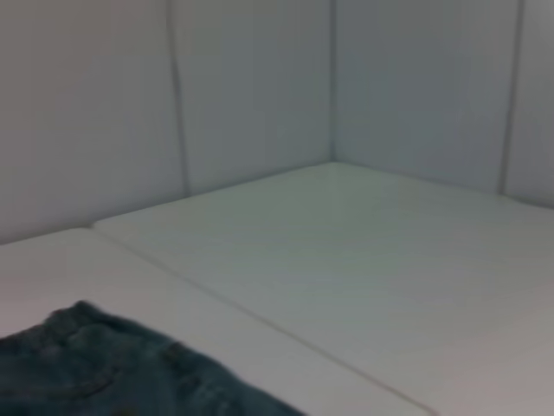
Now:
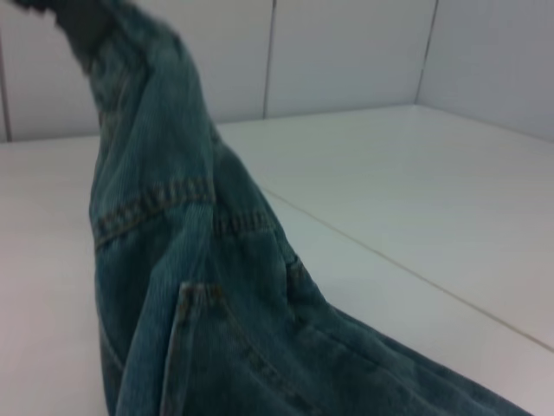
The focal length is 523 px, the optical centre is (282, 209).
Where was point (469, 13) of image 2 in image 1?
[365, 78]
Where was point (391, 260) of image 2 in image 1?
[279, 330]
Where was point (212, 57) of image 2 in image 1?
[128, 152]
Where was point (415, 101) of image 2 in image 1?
[332, 158]
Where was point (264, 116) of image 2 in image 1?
[188, 195]
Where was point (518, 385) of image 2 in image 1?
out of view
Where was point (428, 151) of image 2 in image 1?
[337, 210]
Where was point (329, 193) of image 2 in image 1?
[236, 269]
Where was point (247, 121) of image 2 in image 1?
[171, 202]
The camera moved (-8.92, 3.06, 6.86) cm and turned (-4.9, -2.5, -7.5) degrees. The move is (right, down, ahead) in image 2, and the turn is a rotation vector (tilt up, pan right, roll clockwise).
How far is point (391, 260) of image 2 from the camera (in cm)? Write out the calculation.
In image 1: (279, 330)
Lens distortion: small
Without the rotation = (279, 330) rotated by (4.9, 2.5, 7.5) degrees = (289, 284)
Parallax in x = 289 - 391 = -102 px
Pixels from centre = 289 - 282 = 7 px
Depth = (focal length * move right - pixels from centre * move ahead) / parallax = (523 * (-8.92) - 7 * 6.86) / (-102) = (-4665.16 - 48.02) / (-102) = -4713.18 / (-102) = 46.2 cm
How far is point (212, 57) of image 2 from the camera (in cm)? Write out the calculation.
In image 1: (128, 152)
Lens distortion: small
Without the rotation = (128, 152) rotated by (4.9, 2.5, 7.5) degrees = (162, 89)
Parallax in x = 162 - 212 = -50 px
Pixels from centre = 162 - 282 = -120 px
Depth = (focal length * move right - pixels from centre * move ahead) / parallax = (523 * (-8.92) - (-120) * 6.86) / (-50) = (-4665.16 - (-823.2)) / (-50) = -3841.96 / (-50) = 76.8 cm
